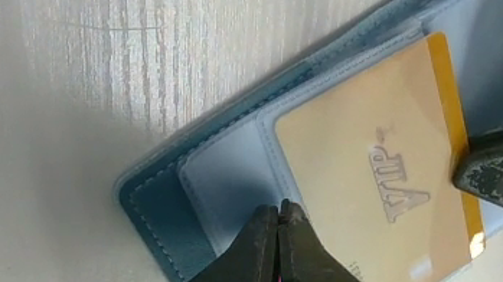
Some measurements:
- How far does the hand need to go straight ahead to be even with the tan-yellow credit card? Measure in millimetres.
- 15 mm
- how much to nudge the hand left or right for the tan-yellow credit card
Measure in millimetres.
- right by 28 mm
